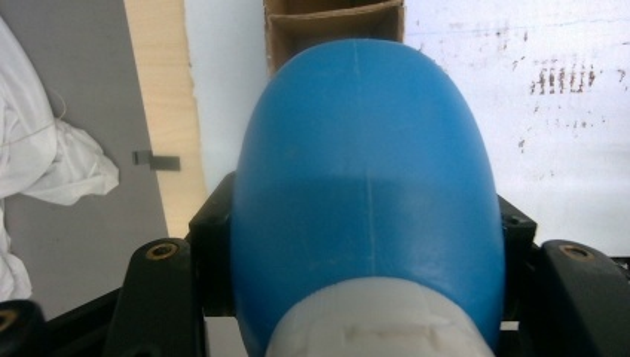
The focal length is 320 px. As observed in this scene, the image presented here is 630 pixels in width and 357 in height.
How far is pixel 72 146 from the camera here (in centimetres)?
111.1

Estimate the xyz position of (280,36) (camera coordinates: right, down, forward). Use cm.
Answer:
(-2.8, -11.3, 25.6)

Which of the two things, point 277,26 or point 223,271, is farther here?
point 277,26

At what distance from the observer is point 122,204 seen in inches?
47.06

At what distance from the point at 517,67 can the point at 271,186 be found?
0.424m

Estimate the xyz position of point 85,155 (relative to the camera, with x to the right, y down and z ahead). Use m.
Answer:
(-0.809, -0.083, 1.126)

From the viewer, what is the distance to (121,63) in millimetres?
1061

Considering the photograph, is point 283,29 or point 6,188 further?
point 6,188

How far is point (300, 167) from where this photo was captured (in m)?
0.067

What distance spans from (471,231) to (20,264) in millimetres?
1767

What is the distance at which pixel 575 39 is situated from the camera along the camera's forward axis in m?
0.370

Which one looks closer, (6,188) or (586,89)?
(586,89)

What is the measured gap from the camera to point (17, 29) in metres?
1.042

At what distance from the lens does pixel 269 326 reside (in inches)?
2.54

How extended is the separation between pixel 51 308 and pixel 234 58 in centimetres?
156.5

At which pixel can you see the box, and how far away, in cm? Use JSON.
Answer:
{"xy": [335, 18], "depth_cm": 23.6}

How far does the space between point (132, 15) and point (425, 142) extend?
0.470 meters

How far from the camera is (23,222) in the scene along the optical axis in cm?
124.1

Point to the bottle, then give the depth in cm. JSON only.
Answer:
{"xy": [367, 171], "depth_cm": 6.4}
